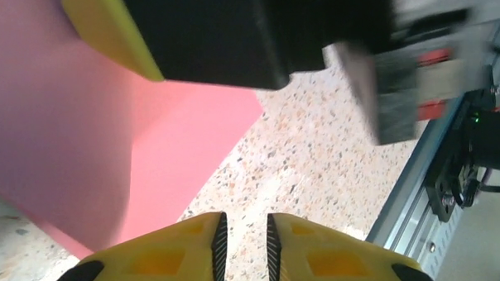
The rail at (429,160) within 50 centimetres of the fingers' ends? Answer yes or no. Answer: yes
